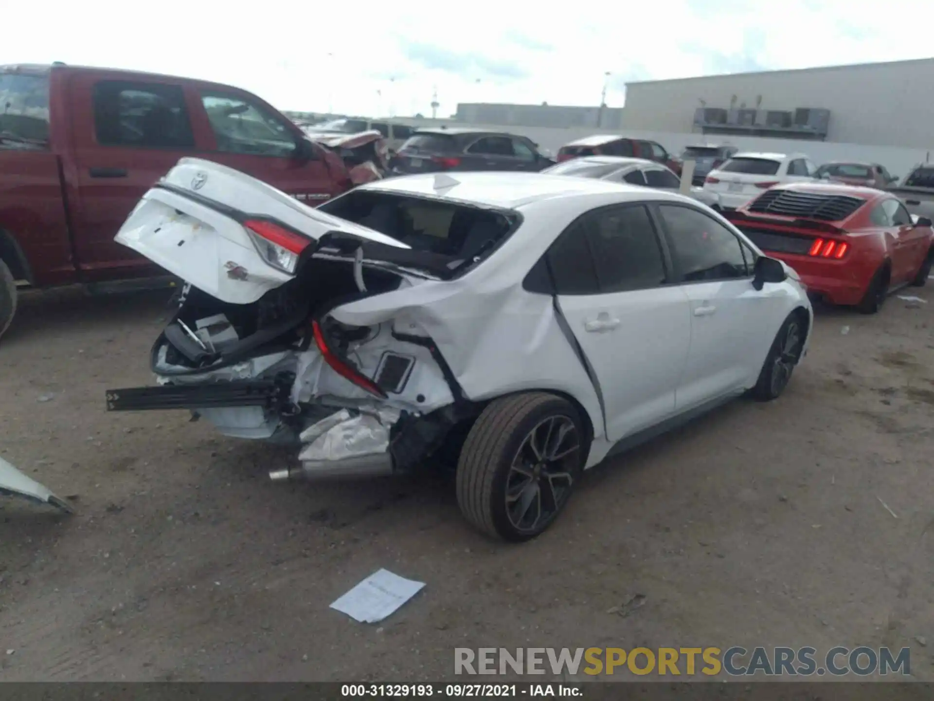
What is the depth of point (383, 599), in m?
3.17
